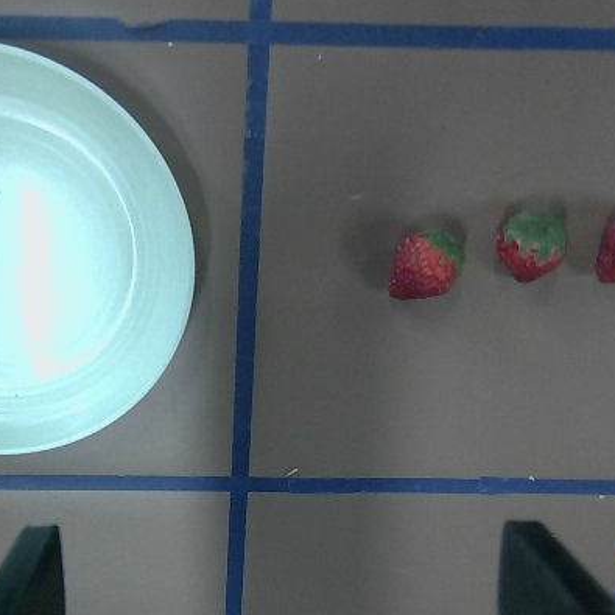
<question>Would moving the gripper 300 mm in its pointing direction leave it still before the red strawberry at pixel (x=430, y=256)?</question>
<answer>No</answer>
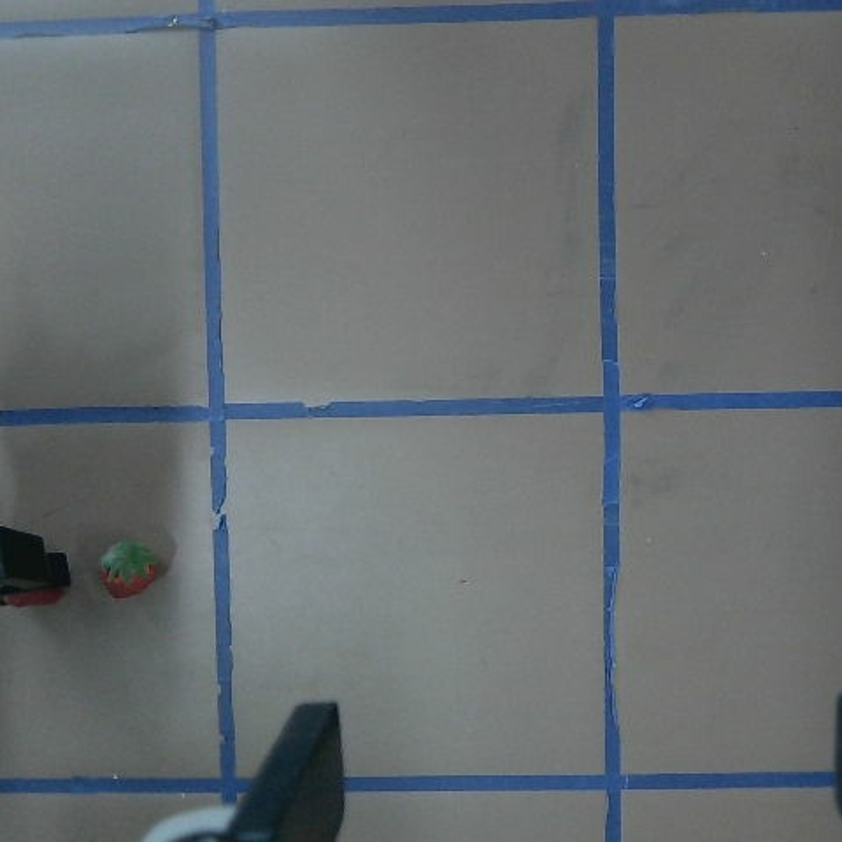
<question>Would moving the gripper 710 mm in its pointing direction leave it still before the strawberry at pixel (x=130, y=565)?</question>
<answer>No</answer>
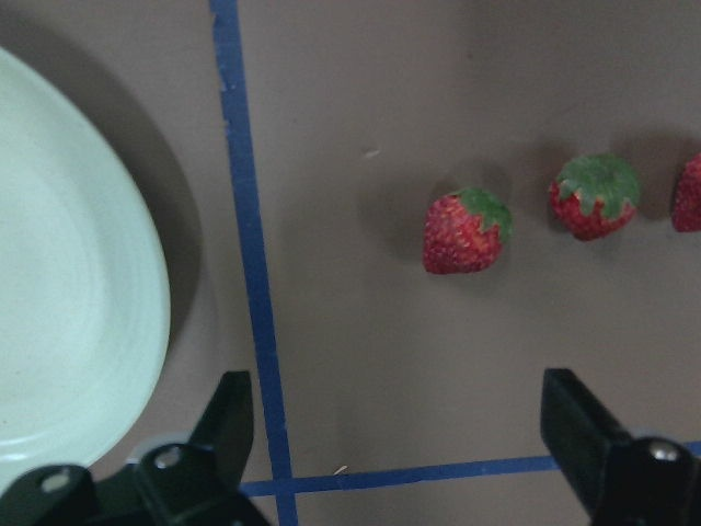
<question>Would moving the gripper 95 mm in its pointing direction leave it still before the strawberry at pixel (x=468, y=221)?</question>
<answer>No</answer>
